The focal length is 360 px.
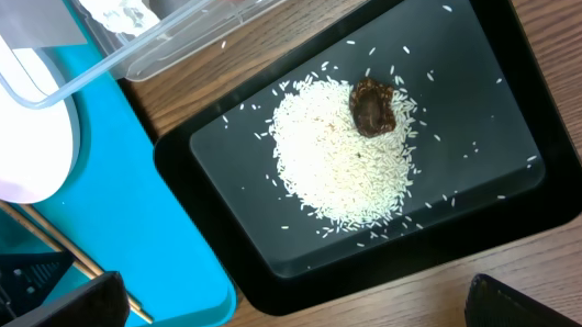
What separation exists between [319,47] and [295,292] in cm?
21.8

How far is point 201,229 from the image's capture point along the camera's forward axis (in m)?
0.306

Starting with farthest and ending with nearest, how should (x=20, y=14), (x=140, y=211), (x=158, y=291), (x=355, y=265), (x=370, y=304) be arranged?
(x=158, y=291)
(x=140, y=211)
(x=370, y=304)
(x=355, y=265)
(x=20, y=14)

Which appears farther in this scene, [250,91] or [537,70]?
[250,91]

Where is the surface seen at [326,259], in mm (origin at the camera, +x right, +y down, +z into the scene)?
(33, 89, 329)

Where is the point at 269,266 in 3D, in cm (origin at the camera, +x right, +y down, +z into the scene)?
(-2.1, 10.0, 34.6)

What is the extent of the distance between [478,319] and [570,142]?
177mm

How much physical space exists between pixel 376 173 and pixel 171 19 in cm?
18.5

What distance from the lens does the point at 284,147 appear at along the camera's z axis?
298 mm

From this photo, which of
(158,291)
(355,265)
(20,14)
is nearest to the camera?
(20,14)

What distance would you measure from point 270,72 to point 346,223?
0.142 metres

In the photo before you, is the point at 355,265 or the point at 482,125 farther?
the point at 355,265

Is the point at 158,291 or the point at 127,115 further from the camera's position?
the point at 158,291

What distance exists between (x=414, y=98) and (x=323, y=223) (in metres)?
0.130

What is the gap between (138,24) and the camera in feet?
0.880

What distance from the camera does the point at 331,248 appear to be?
32.3 centimetres

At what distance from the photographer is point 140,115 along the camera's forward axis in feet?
1.072

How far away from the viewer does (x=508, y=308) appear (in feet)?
0.250

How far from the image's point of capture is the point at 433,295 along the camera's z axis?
31.7cm

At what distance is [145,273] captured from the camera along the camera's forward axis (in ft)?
1.297

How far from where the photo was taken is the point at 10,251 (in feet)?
1.429

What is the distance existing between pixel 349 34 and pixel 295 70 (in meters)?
0.048

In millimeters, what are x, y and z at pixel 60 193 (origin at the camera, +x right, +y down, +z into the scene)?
(-248, 33, 384)
